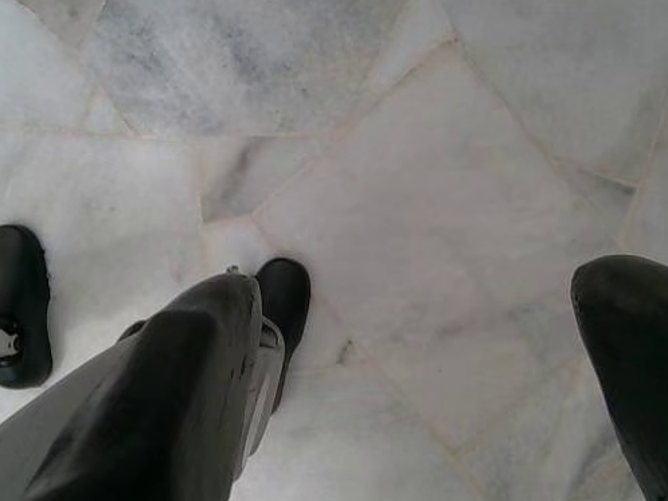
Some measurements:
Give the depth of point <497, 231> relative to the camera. Roughly 25.0 inches.
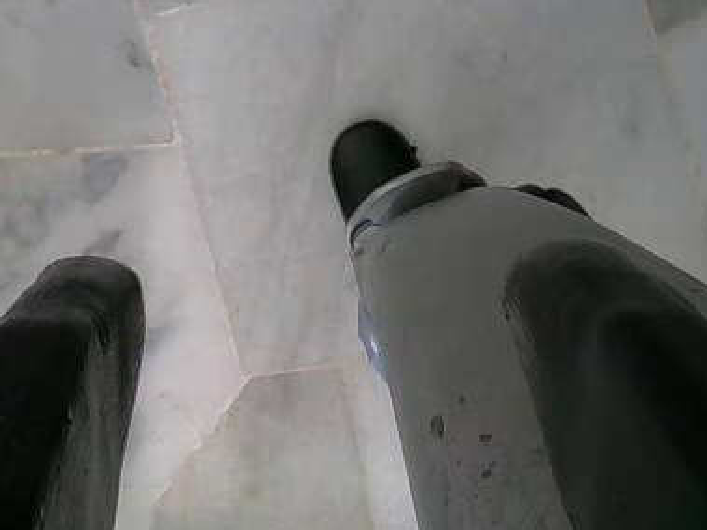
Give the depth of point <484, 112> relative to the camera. Roughly 23.7 inches.
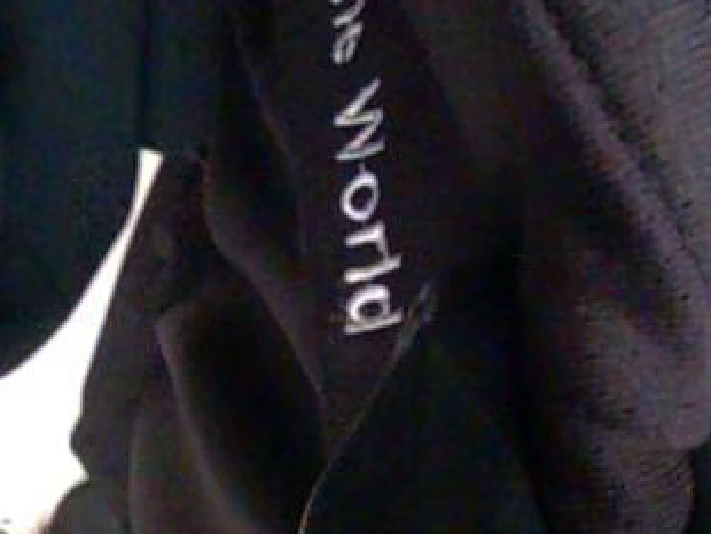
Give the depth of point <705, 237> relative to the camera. Roughly 2.3 inches.
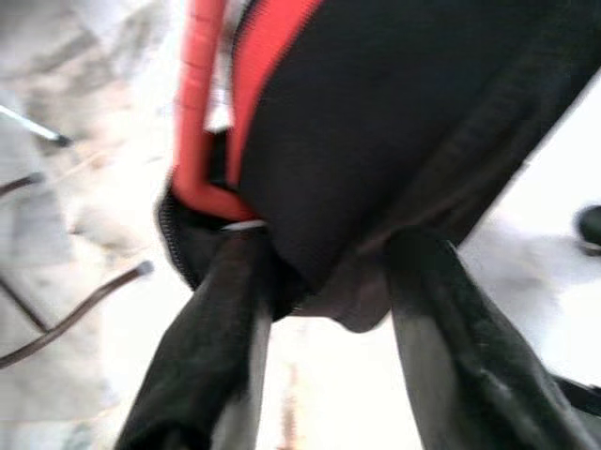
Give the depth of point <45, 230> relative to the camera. Roughly 38.1 inches.
